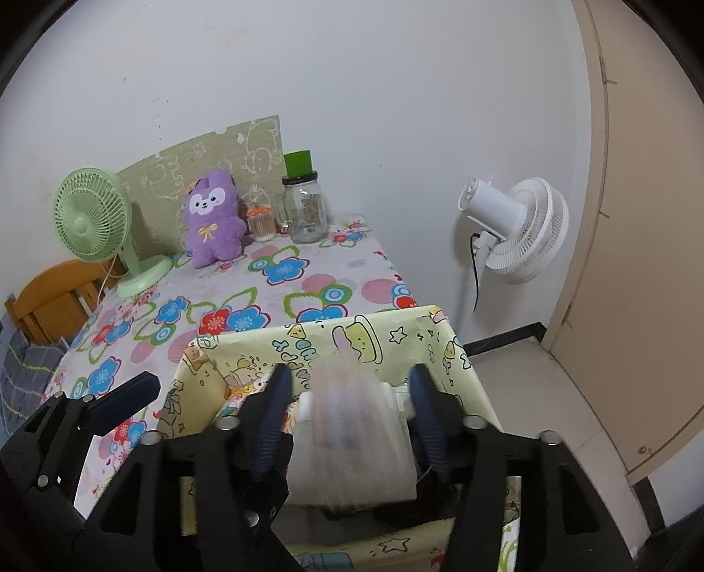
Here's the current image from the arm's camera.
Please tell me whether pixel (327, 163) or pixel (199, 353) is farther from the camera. pixel (327, 163)
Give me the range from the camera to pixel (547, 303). 102 centimeters
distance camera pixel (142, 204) 53 centimeters
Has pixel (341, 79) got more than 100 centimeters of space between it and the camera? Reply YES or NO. NO
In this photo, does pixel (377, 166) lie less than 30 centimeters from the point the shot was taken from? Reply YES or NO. NO
